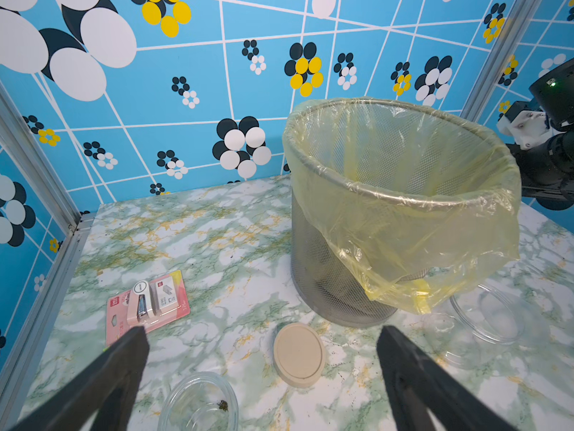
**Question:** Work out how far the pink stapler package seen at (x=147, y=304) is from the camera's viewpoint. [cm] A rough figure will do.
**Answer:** 41 centimetres

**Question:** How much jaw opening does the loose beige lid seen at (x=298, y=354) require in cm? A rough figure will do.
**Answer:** 8 centimetres

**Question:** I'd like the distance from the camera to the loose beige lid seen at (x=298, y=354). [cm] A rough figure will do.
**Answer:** 37 centimetres

